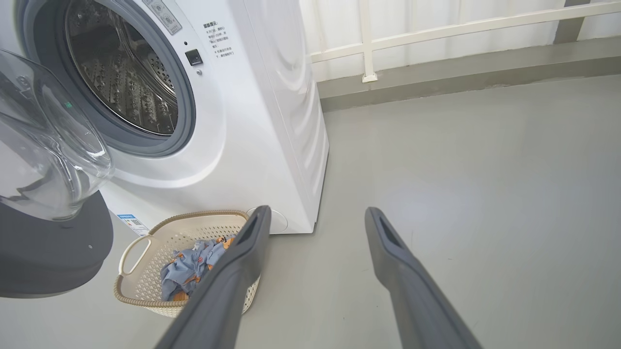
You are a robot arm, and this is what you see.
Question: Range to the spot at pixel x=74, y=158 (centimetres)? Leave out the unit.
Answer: 34.1

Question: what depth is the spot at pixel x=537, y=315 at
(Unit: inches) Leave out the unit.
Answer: 15.2

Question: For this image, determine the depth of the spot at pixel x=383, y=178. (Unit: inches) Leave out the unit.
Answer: 28.9

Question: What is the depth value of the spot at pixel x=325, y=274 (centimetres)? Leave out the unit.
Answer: 53.8

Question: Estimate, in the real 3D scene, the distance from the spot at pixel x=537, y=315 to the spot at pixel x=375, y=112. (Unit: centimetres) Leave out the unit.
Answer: 85.9

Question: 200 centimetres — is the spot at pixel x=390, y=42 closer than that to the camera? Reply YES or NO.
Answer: YES

